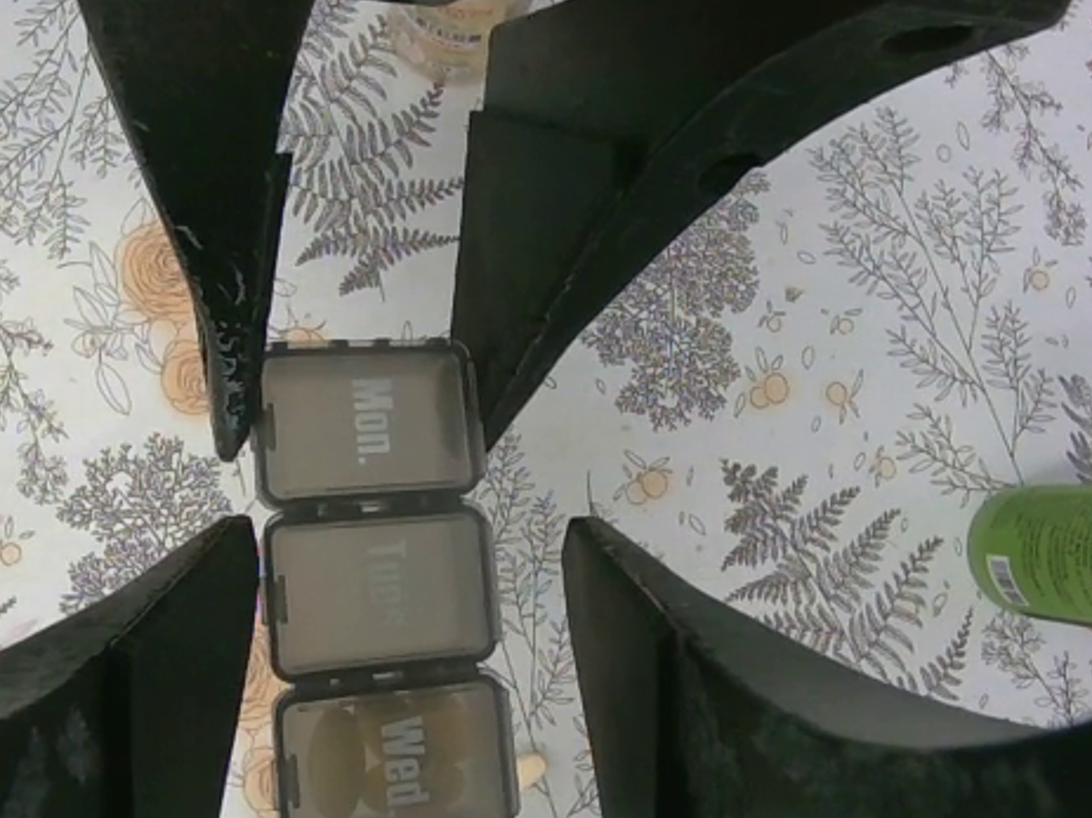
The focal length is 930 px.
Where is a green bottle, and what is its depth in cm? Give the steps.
Pixel: (1069, 555)
Opposite edges: (1063, 486), (1063, 618)
Apparent size = 618 - 486 = 132 px
True size: about 4.5 cm
Distance = focal length * true size / apparent size = 930 * 4.5 / 132 = 31.7 cm
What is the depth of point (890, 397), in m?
0.352
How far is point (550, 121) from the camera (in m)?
0.138
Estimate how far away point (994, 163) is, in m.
0.363
